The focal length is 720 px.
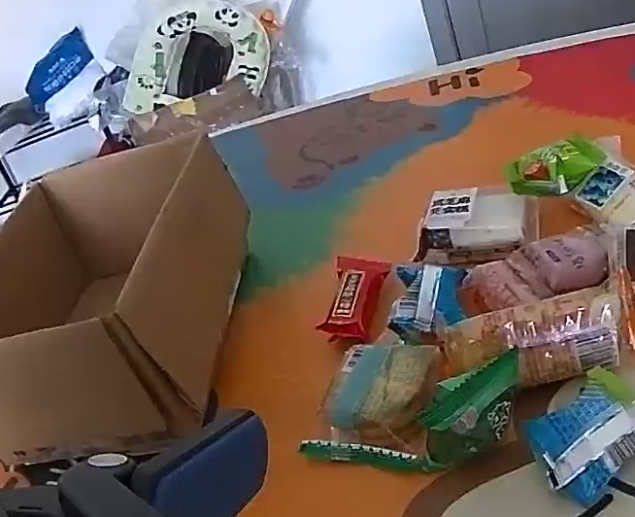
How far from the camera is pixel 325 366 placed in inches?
16.23

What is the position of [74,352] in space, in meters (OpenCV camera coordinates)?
(-0.125, 0.046, 0.351)

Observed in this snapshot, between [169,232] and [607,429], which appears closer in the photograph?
[607,429]

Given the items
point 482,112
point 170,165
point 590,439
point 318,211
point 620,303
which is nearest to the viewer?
point 590,439

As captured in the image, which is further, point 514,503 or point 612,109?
point 612,109

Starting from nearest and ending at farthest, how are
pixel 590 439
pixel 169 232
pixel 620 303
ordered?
1. pixel 590 439
2. pixel 620 303
3. pixel 169 232

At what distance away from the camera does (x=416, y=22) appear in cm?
204.3

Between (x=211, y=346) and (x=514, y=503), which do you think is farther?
(x=211, y=346)

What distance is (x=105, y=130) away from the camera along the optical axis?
6.980 feet

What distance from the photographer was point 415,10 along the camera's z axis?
202.5 cm

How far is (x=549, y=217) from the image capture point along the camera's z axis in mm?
445

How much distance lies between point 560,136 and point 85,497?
51.1cm

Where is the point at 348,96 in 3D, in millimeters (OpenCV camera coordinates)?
(29, -166, 736)

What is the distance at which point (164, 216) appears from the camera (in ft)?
1.348

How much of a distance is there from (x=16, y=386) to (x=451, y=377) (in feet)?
0.775

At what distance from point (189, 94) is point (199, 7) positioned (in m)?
0.263

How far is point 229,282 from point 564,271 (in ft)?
0.699

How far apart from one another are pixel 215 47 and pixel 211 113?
17.6 cm

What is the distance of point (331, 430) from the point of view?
0.351m

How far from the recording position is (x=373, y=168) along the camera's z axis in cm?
58.6

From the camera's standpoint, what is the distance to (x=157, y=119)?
6.349 ft

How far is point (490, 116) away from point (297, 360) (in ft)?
0.959

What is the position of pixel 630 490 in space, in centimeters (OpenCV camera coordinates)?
(12.8, 10.0, 27.4)
